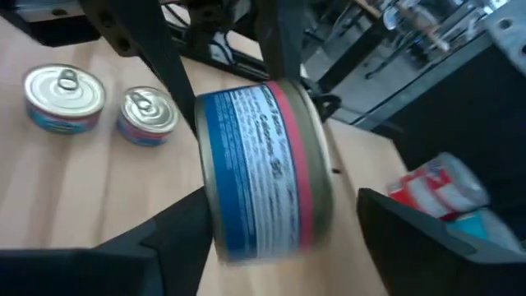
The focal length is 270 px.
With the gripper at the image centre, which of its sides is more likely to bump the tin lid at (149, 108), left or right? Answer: left
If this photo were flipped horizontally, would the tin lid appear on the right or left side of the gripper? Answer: right
